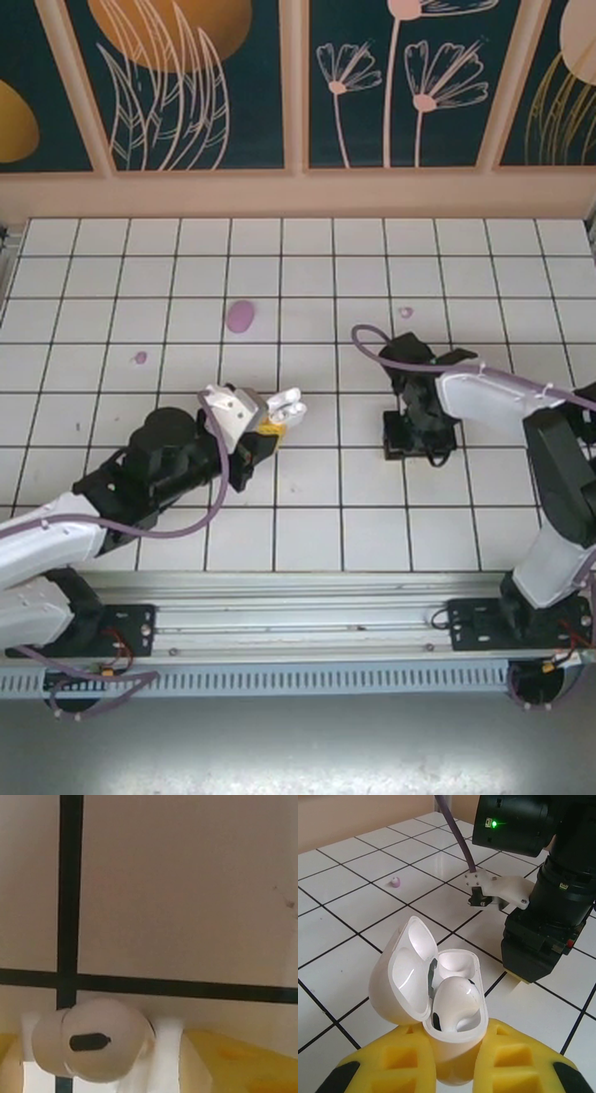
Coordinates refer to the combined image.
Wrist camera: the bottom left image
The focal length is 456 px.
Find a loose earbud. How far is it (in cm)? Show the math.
Pixel: (91, 1043)
Edges: (84, 1078), (133, 1008)
Size in pixels = √((133 − 84)² + (1078 − 1008)²) = 85 px
Real size ≈ 1.5 cm
Distance from the camera = focal length × real size ÷ size in pixels = 456 × 1.5 ÷ 85 = 8.0 cm
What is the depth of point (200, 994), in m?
0.089
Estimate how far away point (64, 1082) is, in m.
0.100
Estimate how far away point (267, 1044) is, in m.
0.093
